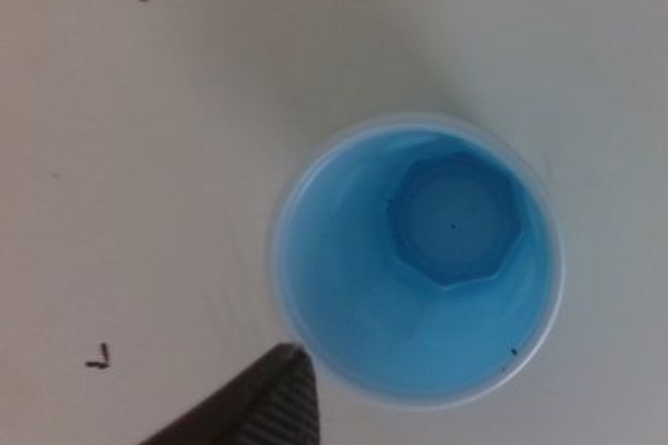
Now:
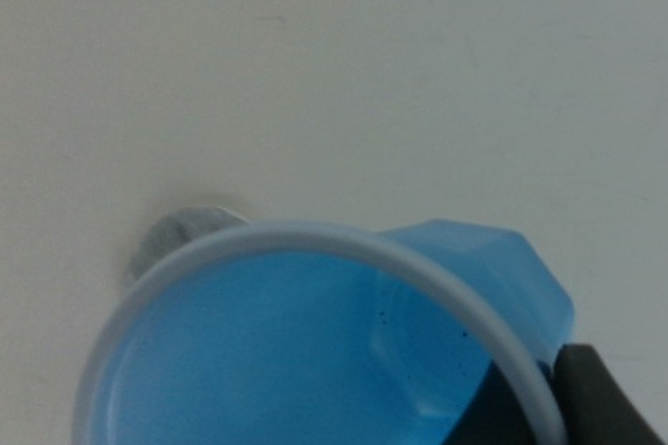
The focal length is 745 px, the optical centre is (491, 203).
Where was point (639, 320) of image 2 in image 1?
[408, 80]
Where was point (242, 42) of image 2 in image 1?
out of view
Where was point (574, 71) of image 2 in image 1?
out of view
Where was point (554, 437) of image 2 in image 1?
on the gripper
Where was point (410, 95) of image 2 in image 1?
out of view
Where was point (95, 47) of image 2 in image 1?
out of view
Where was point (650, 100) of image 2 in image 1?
out of view
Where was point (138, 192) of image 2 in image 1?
out of view
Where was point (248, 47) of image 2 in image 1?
out of view
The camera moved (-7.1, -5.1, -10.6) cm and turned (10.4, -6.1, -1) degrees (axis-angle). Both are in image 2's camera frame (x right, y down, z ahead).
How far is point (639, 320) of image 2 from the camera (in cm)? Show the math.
In image 1: (408, 80)
Lens distortion: small
Without the rotation = (408, 80) rotated by (-10.4, 6.1, 1) degrees = (489, 216)
Parallax in x = 489 - 639 = -150 px
Pixels from centre = 489 - 491 = -2 px
Depth = (focal length * move right - pixels from centre * move ahead) / parallax = (745 * (-7.1) - (-2) * (-10.6)) / (-150) = (-5289.5 - 21.2) / (-150) = -5310.7 / (-150) = 35.4 cm
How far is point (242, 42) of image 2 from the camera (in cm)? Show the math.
In image 1: out of view, so can't triangulate
Estimated depth ~ 40.4 cm
